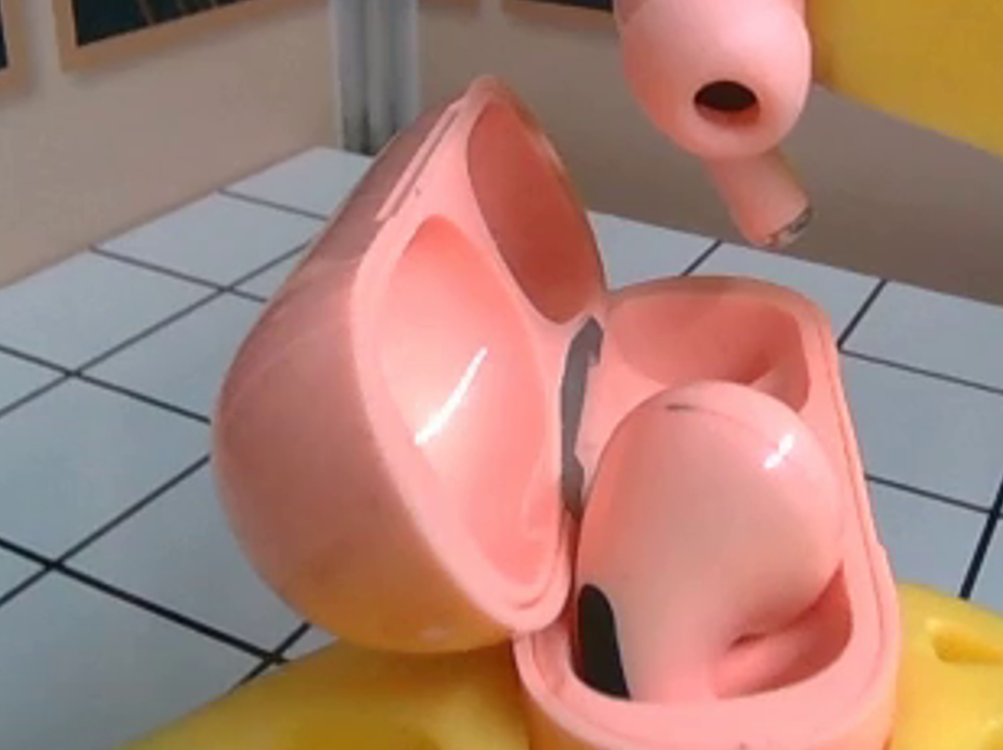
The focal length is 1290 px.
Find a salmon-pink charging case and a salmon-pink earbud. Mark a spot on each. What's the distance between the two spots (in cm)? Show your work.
Salmon-pink charging case: at (391, 433), depth ≈ 6.1 cm
Salmon-pink earbud: at (715, 508), depth ≈ 6.8 cm
Offset in the image plane ≈ 1.7 cm
Depth offset = 6.8 − 6.1 = 0.7 cm
Straight-line distance = √(offset in the image plane² + depth offset²) = √(1.7² + 0.7²) = 1.8 cm
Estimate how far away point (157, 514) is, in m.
0.49
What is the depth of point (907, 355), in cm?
64.1
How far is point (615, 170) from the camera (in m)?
0.85
